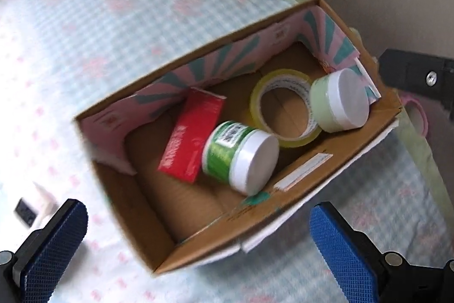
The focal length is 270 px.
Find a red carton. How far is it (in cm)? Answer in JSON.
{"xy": [190, 139], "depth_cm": 29.1}
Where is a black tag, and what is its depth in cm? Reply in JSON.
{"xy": [31, 208], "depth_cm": 30.2}
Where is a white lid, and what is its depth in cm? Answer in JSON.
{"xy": [341, 101], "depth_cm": 24.4}
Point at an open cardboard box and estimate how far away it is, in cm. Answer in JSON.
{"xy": [199, 204], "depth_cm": 31.0}
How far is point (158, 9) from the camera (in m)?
0.383
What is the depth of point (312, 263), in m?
0.282
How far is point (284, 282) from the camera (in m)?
0.279
